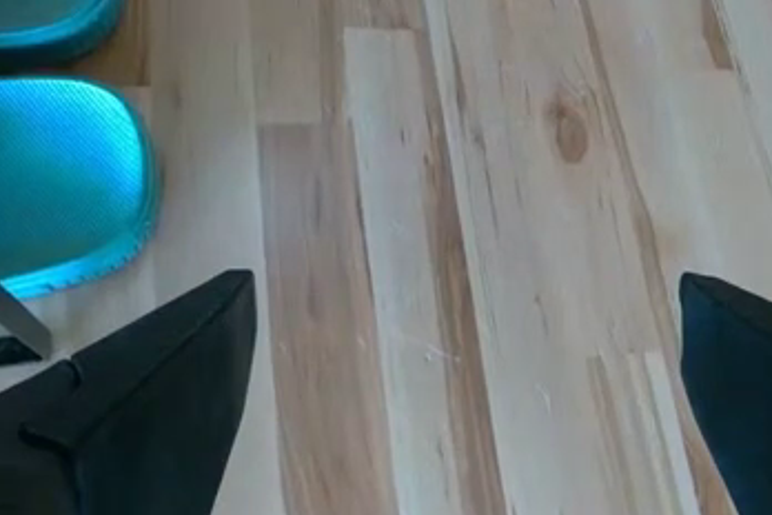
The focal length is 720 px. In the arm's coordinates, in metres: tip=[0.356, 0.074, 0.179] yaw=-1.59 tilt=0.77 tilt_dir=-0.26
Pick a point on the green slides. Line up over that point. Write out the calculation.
Green slides: at (32, 167)
Going straight down, the gripper lands at: (330, 417)
Error right in the picture: about -0.117 m
Error up in the picture: about 0.083 m
Picture right, in the arm's axes = (cos(yaw), sin(yaw)) = (cos(-1.59), sin(-1.59)) = (-0.019, -1.000)
Picture up, in the arm's axes = (-sin(yaw), cos(yaw)) = (1.000, -0.019)
Move = error right * picture right + error up * picture up = -0.117 * (-0.019, -1.000) + 0.083 * (1.000, -0.019) = (0.085, 0.115) m
New position = tip + move = (0.356, 0.074) + (0.085, 0.115) = (0.441, 0.189) m
Length of the move = sqrt(0.085^2 + 0.115^2) = 0.143 m
Lined up already (within 0.02 m)? 0.143 >= 0.02, so no
